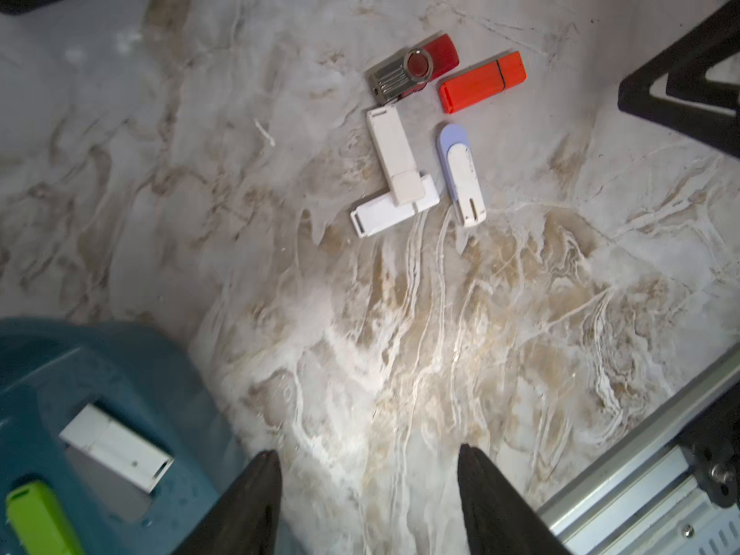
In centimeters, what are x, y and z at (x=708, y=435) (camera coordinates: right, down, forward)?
(25.7, 11.2, 23.1)

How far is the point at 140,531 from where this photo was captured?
183 millimetres

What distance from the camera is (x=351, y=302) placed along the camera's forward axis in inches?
7.79

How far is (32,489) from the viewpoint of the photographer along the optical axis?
6.61 inches

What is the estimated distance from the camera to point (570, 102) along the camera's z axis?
0.212 m

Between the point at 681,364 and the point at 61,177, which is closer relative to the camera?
the point at 61,177

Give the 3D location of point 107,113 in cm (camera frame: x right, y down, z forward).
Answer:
(-14.4, -8.4, 17.3)

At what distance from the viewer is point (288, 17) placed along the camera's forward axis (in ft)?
0.605

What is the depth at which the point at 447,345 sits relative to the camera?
8.21 inches

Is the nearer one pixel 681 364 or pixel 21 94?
pixel 21 94

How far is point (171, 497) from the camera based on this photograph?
0.184 m

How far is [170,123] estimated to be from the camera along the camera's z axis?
0.178 m

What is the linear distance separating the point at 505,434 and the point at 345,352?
129mm

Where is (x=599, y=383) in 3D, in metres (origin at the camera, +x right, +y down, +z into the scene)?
(0.170, 0.074, 0.227)

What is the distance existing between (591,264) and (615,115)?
97 mm

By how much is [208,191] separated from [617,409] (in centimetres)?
31.7

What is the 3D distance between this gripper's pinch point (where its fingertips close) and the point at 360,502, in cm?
14.3

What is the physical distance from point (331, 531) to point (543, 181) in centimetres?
26.3

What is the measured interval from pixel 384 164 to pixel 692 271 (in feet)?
0.808

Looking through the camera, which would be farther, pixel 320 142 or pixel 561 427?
pixel 561 427

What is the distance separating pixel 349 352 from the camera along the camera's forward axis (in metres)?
0.199

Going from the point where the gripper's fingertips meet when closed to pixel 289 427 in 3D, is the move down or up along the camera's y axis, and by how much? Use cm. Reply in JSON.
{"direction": "down", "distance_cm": 3.6}

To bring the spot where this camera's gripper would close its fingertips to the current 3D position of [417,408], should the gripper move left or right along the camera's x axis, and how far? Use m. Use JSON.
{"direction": "right", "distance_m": 0.032}

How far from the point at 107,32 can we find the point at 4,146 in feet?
0.258

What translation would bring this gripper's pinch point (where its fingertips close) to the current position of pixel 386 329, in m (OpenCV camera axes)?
(0.010, -0.021, 0.108)
